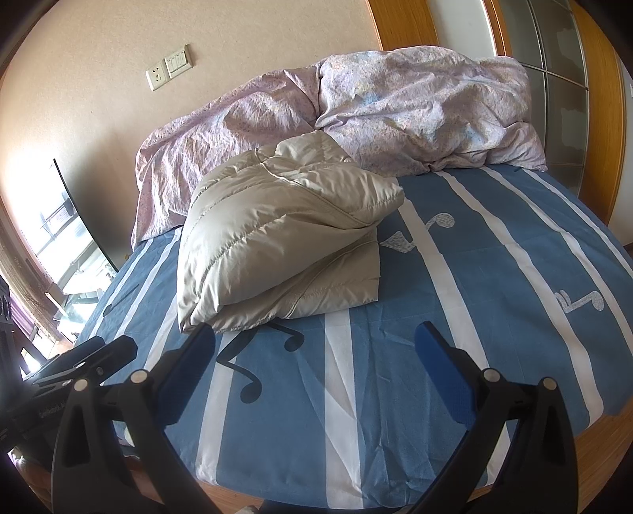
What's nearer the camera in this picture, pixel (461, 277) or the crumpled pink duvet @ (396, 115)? Pixel (461, 277) is closest.
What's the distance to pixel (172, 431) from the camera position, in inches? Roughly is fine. I'd say 7in.
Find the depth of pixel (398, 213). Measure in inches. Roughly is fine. Looks like 15in.
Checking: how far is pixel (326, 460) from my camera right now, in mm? Its depth is about 147mm.
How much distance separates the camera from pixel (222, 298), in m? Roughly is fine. I'd say 0.22m.
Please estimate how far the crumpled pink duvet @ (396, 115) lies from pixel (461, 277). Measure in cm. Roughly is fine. Looks like 37cm.
